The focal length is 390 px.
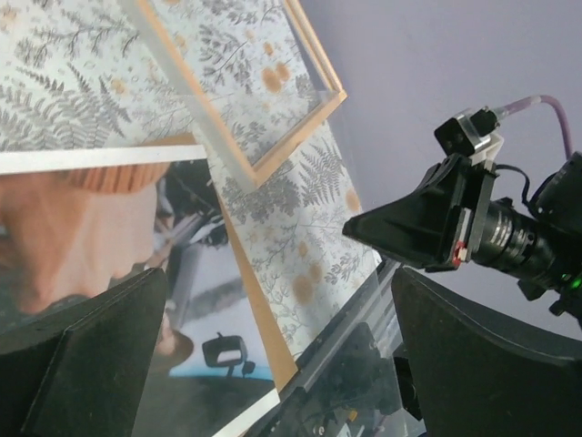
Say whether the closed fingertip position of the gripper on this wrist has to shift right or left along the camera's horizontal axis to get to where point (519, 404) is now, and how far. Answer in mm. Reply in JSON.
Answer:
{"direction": "right", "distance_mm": 45}

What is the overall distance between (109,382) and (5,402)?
39 millimetres

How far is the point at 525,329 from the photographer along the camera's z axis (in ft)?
0.28

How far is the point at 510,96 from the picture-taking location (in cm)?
59.0

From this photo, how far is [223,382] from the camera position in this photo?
1.260ft

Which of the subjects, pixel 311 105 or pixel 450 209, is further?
pixel 311 105

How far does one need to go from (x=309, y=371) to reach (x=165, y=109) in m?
0.35

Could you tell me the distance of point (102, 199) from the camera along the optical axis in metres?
0.34

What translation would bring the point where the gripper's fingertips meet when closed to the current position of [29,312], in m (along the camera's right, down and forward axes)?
(-0.185, 0.047, 0.127)

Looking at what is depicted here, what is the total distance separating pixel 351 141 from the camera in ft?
2.40

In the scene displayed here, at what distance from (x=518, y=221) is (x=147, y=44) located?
0.41m

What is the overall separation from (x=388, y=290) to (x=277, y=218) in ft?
0.97

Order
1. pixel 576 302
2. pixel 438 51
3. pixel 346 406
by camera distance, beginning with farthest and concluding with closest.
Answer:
pixel 438 51 > pixel 346 406 > pixel 576 302

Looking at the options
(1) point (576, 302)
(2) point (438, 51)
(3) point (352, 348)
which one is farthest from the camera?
(2) point (438, 51)

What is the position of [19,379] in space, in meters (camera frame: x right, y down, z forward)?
(-0.047, 0.028, 0.066)

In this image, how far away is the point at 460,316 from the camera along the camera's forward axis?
0.09 m

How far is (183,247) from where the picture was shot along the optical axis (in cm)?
38.7

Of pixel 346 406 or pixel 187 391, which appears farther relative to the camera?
pixel 346 406

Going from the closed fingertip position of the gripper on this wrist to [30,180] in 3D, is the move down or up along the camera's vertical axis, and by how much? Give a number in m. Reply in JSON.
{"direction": "up", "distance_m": 0.049}

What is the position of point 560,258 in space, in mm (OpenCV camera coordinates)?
(232, 34, 335)

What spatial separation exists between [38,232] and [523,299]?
735 millimetres

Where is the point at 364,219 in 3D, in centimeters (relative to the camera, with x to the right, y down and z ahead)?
(6.2, 0.1, 33.4)

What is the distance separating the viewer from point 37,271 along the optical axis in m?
0.29

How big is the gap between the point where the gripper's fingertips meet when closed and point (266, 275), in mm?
329

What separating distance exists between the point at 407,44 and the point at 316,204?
0.30 m

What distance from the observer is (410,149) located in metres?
0.69

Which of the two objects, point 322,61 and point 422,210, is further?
point 322,61
